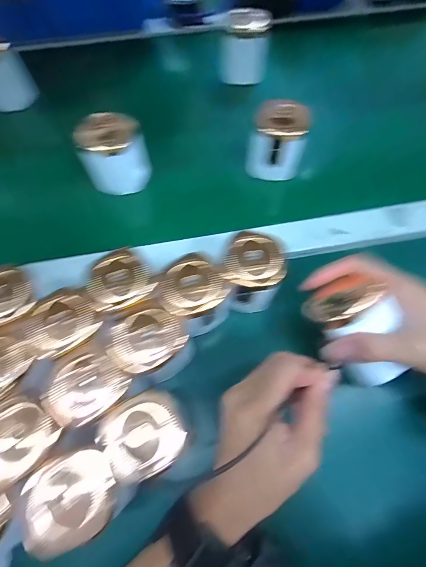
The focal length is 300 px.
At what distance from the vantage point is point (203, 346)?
307 millimetres

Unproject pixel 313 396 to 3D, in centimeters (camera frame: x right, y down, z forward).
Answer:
(7.2, 8.1, 21.6)

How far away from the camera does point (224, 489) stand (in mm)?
210

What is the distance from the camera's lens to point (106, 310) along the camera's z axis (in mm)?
250

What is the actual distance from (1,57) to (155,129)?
0.331 metres

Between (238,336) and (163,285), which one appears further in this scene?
(238,336)

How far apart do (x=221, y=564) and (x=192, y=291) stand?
19.0 cm

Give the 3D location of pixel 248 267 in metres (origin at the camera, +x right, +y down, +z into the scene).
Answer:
(0.030, -0.014, 0.261)

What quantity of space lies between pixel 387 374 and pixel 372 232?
175mm

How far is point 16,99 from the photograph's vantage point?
0.444m

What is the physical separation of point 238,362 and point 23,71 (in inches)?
19.83

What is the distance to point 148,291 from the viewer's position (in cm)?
25.8

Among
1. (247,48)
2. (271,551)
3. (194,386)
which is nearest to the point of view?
(271,551)

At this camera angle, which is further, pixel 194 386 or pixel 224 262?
pixel 194 386

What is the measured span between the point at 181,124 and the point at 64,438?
26.14 inches

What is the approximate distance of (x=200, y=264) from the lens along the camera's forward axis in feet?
0.872

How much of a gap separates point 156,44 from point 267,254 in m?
0.572

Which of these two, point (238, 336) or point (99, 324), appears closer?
point (99, 324)

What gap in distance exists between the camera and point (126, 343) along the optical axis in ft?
0.784

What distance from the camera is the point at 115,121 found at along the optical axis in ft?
1.085

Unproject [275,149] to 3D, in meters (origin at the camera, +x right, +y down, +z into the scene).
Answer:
(0.071, -0.153, 0.345)

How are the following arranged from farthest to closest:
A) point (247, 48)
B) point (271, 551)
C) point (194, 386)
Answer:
point (247, 48), point (194, 386), point (271, 551)

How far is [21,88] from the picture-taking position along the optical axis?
442 mm
